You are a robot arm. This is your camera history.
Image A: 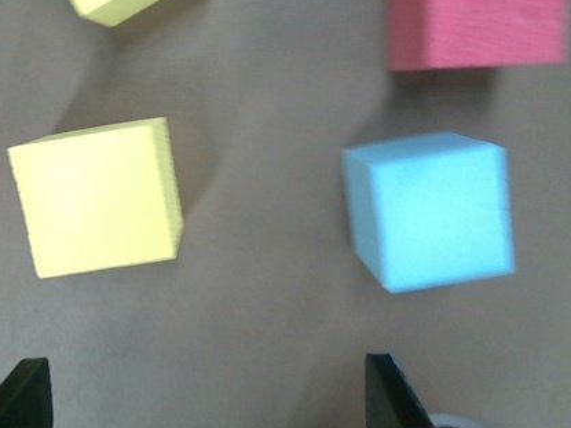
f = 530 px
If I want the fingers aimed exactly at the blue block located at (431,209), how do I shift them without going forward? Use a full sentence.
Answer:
Lining up the fingers on the blue block located at (431,209) means moving them 97 mm to the right and 32 mm up.
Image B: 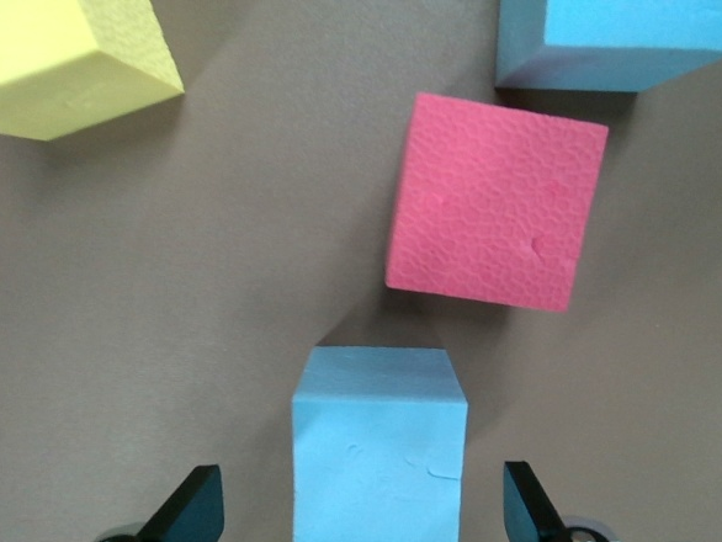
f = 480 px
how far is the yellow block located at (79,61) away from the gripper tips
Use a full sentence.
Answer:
From the fingertips, the distance to the yellow block located at (79,61) comes to 154 mm.
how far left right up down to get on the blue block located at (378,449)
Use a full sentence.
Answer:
Getting the TCP in line with the blue block located at (378,449) takes 5 mm to the right and 8 mm up.
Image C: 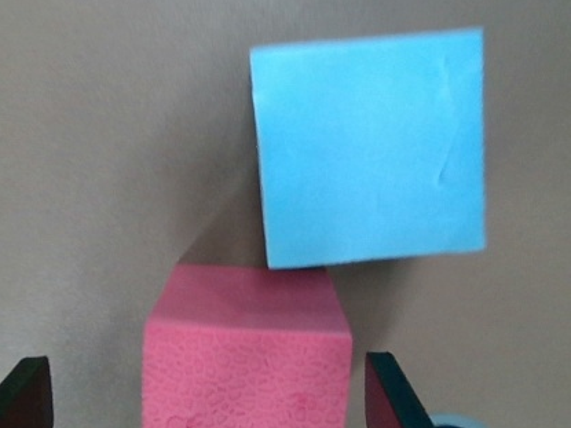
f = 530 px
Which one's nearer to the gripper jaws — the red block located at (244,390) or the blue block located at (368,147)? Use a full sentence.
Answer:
The jaws are nearer to one of the red block located at (244,390) and the blue block located at (368,147), namely the red block.
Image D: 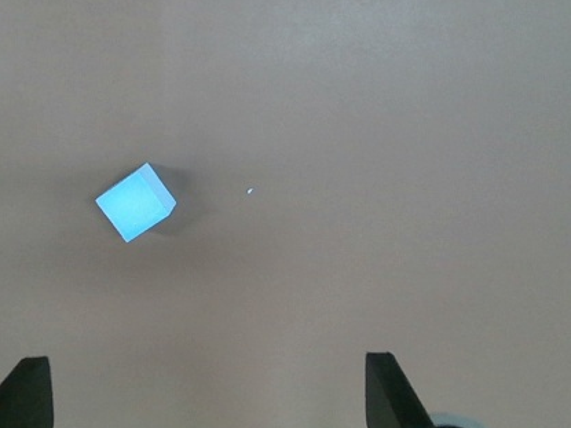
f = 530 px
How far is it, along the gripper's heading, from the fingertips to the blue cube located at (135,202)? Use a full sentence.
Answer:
The forward distance from the fingertips along the tool axis to the blue cube located at (135,202) is 425 mm.
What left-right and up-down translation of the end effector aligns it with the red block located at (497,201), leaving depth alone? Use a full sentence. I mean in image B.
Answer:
The in-plane displacement between the gripper axis and the red block located at (497,201) amounts to 42 mm to the right and 91 mm up.
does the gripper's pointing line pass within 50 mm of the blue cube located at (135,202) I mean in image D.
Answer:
No
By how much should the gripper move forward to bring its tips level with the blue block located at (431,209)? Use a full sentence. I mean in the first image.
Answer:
The along-axis distance from the fingertips to the blue block located at (431,209) works out to 81 mm.
